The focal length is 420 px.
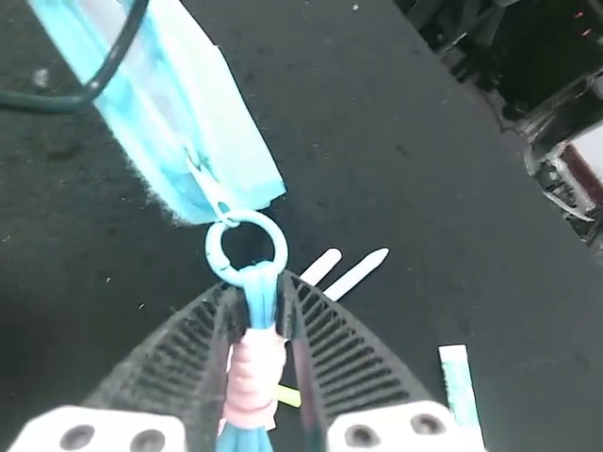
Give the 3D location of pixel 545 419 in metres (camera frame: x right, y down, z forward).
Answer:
(0.199, 0.163, 0.358)

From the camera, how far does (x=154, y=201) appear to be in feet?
0.993

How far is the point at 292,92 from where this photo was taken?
1.227 feet

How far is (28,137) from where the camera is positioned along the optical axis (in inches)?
11.32

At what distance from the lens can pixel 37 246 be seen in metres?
0.269

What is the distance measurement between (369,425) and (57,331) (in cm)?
24.9

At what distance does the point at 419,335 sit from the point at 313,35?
0.948 ft

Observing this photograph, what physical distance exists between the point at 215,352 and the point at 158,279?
20.6 cm

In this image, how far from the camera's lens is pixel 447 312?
1.169ft

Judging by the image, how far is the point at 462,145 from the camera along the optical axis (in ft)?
1.387

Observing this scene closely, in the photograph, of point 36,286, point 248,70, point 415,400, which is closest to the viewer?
point 415,400

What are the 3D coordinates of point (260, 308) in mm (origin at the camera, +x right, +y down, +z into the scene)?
(-15, 25, 129)

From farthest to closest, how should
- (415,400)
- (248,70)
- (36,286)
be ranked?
(248,70)
(36,286)
(415,400)

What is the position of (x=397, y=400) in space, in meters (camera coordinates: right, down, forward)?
(0.017, 0.034, 0.084)

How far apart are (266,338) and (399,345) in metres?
0.225

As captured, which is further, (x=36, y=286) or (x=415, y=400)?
(x=36, y=286)

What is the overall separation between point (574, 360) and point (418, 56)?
32.8 cm

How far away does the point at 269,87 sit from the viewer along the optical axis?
36.8 centimetres

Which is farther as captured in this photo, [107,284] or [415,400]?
[107,284]

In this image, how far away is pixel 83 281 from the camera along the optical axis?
272 mm

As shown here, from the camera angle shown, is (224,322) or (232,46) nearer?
(224,322)

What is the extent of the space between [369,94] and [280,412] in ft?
0.941

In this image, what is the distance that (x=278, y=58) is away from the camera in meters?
0.381
